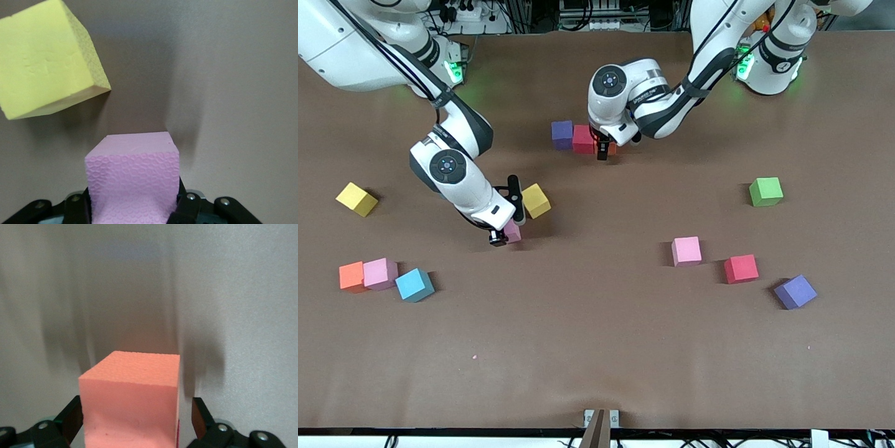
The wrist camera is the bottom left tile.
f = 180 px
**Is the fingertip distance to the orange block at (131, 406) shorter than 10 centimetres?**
Yes.

